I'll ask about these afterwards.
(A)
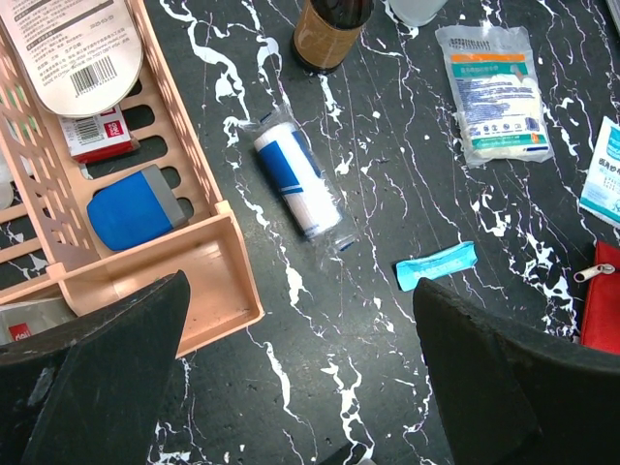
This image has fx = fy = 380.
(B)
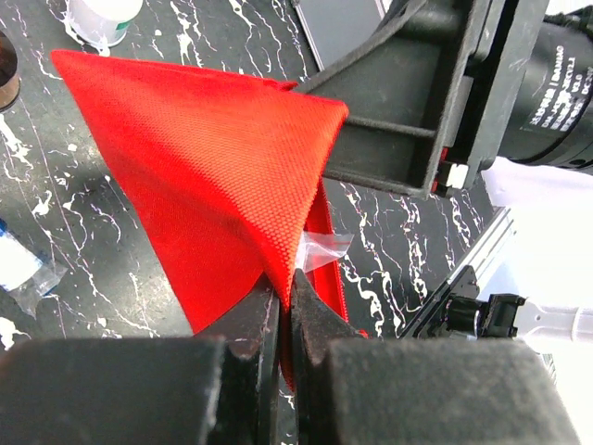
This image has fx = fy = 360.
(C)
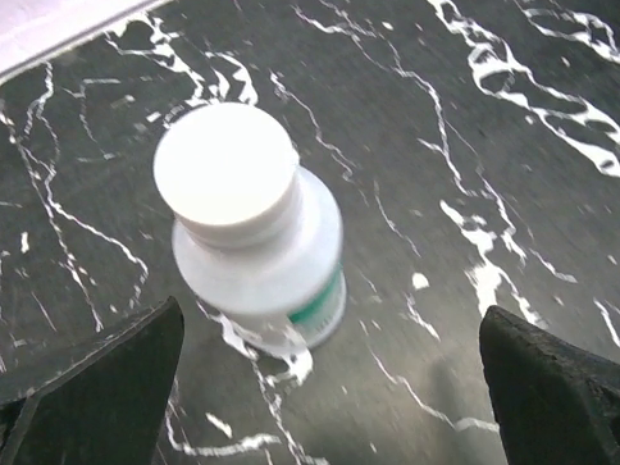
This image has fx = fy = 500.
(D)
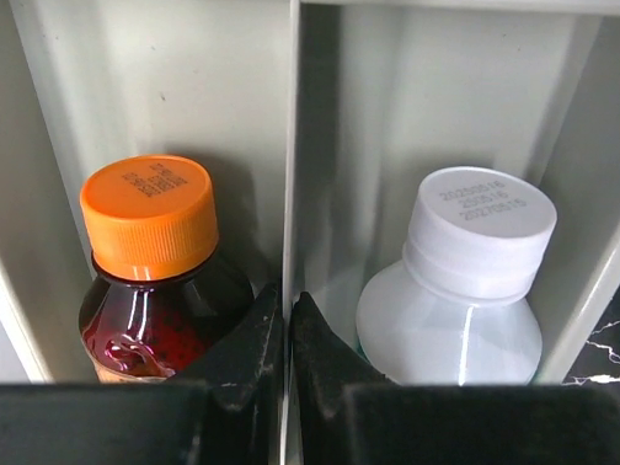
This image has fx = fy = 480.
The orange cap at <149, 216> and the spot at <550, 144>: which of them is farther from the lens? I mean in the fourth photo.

The spot at <550, 144>

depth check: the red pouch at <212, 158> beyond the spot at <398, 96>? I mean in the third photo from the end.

No

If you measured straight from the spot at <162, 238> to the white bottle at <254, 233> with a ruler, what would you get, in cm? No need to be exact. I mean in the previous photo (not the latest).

11 centimetres

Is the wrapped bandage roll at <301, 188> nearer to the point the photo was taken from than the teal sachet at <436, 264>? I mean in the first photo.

Yes

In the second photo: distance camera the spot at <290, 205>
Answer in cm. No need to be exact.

11 centimetres

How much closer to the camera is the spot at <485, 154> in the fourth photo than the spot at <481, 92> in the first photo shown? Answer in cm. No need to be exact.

18 centimetres

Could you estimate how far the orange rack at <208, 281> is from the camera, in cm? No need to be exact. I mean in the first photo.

27 centimetres

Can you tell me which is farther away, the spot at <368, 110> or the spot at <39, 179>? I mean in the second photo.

The spot at <39, 179>

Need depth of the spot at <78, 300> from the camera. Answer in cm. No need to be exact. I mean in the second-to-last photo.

20 centimetres

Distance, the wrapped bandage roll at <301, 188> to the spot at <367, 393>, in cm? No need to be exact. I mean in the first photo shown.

16 centimetres

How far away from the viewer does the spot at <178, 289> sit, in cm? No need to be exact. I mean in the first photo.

14 centimetres

